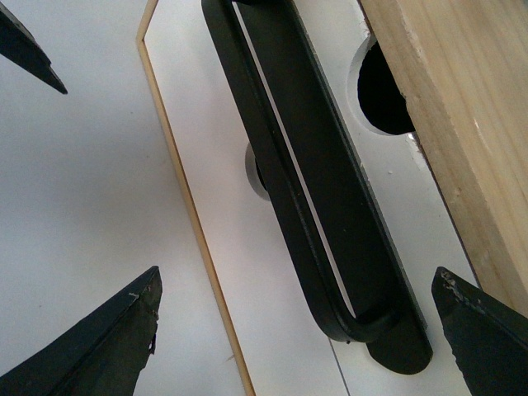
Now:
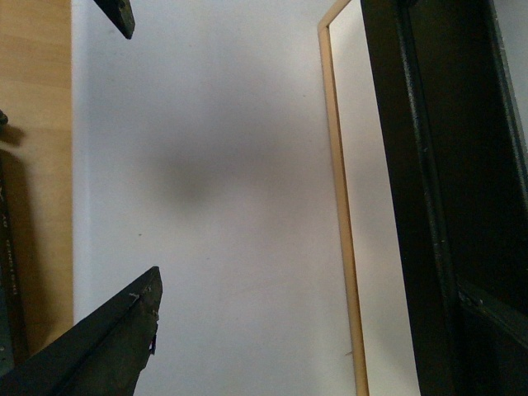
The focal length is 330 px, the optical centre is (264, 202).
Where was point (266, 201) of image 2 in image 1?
[107, 228]
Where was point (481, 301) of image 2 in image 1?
on the gripper
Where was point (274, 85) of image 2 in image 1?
[94, 107]
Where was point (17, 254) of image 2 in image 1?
out of view
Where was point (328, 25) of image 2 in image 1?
[143, 39]
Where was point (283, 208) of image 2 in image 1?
[128, 231]
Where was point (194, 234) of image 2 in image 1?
[19, 285]
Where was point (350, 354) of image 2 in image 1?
[232, 357]
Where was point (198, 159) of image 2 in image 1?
[10, 201]
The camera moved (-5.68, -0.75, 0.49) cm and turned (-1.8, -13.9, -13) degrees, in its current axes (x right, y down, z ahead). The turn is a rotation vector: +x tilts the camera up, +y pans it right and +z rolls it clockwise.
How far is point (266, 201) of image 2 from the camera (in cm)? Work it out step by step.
Same point in image 1: (107, 228)
Lens distortion: small
Corrected for the turn = (107, 228) rotated by (1.8, 13.9, 13) degrees = (196, 191)
Shift in x = 196 - 266 = -70 px
Pixels from centre = 196 - 264 = -68 px
Depth = (focal length * move right - pixels from centre * move ahead) / shift = (330 * (-5.68) - (-68) * 0.49) / (-70) = (-1874.4 - (-33.32)) / (-70) = -1841.08 / (-70) = 26.3 cm
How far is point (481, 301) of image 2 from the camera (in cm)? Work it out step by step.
Same point in image 1: it moves with the camera, so can't triangulate
Depth ≈ 8.2 cm
